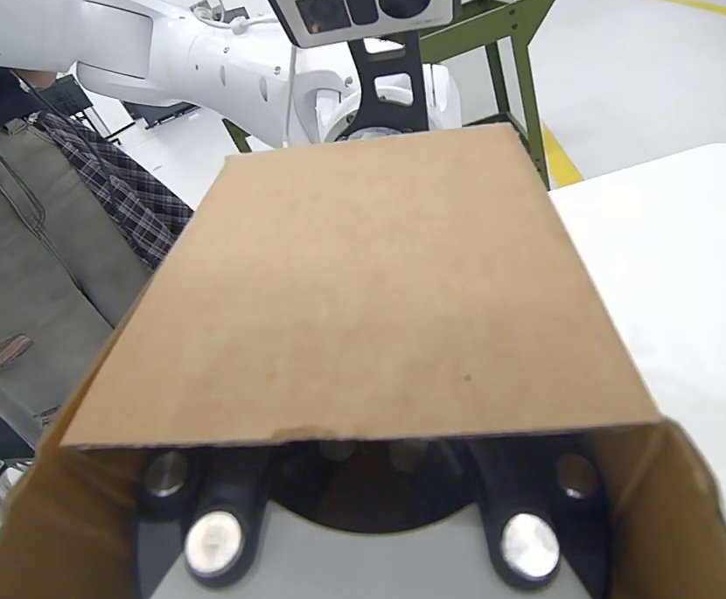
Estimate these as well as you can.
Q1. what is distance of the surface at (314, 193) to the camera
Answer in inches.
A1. Looking through the camera, the surface at (314, 193) is about 4.1 in away.

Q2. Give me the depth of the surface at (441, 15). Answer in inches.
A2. The surface at (441, 15) is at a depth of 5.3 in.

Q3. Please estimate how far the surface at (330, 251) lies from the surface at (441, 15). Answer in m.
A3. Taking depth into account, the surface at (330, 251) and the surface at (441, 15) are 0.106 m apart.

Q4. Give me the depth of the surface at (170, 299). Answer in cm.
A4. In this image, the depth of the surface at (170, 299) is roughly 8.7 cm.

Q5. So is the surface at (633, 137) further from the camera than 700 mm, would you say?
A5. yes

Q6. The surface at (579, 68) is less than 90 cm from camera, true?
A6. no

